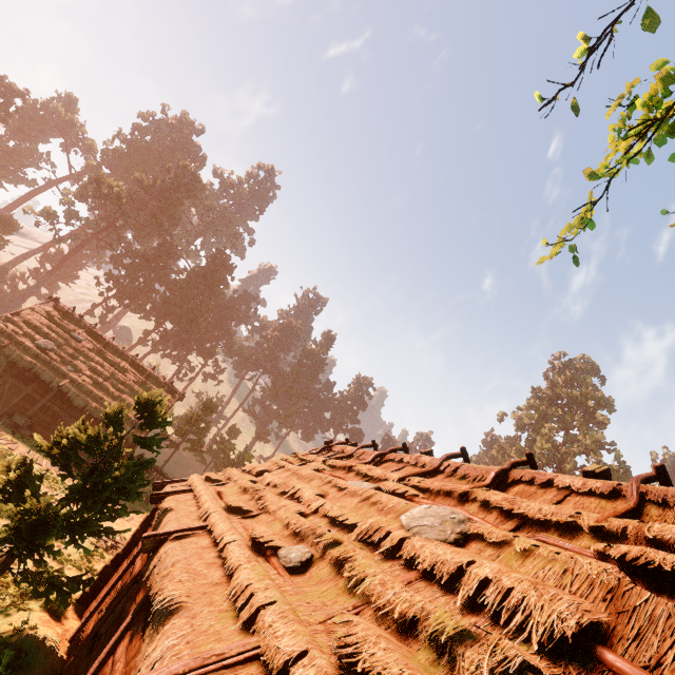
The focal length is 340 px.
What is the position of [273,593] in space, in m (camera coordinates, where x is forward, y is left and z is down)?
(3.50, 0.66, 2.65)

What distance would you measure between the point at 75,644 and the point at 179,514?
152 inches

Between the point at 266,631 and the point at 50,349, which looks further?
the point at 50,349

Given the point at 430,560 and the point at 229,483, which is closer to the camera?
the point at 430,560

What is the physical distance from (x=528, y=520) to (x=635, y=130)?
4.97 metres

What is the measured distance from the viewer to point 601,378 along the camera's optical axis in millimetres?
63438

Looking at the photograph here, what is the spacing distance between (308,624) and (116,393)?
27.1 m

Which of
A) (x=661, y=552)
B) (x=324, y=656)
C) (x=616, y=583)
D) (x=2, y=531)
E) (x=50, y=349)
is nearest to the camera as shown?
(x=324, y=656)

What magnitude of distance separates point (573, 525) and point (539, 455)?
6060cm

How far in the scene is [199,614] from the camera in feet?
11.8

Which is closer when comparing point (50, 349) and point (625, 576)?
point (625, 576)

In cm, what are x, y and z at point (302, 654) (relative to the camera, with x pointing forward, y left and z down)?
(299, 31, 281)

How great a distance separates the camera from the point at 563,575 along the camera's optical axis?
3.17 metres

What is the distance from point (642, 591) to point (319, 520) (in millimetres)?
4426

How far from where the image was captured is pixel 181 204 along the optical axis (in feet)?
175

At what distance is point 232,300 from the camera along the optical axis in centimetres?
6444

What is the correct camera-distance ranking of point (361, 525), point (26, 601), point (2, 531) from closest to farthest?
point (361, 525) < point (2, 531) < point (26, 601)

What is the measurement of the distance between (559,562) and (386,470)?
17.7 feet

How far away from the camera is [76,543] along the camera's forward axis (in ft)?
22.7

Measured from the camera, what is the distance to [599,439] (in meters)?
51.3

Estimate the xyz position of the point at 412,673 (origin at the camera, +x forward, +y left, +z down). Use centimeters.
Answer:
(228, -51, 227)

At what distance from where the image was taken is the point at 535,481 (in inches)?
226

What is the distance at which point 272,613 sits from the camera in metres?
3.17
